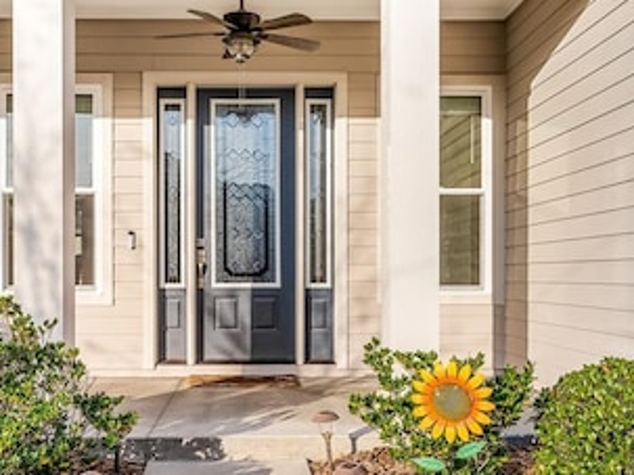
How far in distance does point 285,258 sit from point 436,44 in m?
2.32

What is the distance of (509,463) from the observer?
12.4 feet

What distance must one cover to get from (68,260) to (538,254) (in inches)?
119

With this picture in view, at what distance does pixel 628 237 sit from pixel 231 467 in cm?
230

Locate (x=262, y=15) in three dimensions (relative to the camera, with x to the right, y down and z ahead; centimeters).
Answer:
(-39, -156, 613)

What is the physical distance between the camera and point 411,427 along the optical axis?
3.39 m

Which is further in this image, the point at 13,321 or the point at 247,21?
the point at 247,21

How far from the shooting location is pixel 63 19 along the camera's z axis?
438cm

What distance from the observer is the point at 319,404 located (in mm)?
4970

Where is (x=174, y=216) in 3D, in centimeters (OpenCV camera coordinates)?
(-105, -15, 623)

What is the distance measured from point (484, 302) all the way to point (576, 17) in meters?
2.10

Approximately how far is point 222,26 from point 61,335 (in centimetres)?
239

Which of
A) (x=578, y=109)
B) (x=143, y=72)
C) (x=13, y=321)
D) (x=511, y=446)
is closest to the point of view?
(x=13, y=321)

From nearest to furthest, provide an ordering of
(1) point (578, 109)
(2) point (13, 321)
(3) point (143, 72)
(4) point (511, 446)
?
1. (2) point (13, 321)
2. (4) point (511, 446)
3. (1) point (578, 109)
4. (3) point (143, 72)

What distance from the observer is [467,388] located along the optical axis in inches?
131

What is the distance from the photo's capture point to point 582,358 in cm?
490

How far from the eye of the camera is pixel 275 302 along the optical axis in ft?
20.5

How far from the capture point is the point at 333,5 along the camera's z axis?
5884 millimetres

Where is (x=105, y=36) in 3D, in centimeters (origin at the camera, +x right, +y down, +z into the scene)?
(-152, -144, 615)

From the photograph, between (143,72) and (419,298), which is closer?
(419,298)

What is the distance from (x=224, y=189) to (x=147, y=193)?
22.6 inches

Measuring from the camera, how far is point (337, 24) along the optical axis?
6.28 metres

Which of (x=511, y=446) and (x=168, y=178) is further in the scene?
(x=168, y=178)
